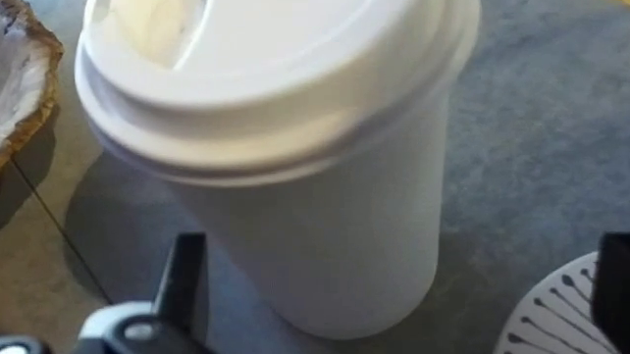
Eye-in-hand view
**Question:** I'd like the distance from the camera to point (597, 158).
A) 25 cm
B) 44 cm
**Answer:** A)

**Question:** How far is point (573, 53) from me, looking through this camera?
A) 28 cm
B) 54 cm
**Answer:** A)

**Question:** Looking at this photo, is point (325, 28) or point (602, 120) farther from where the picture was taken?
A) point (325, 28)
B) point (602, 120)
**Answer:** B)

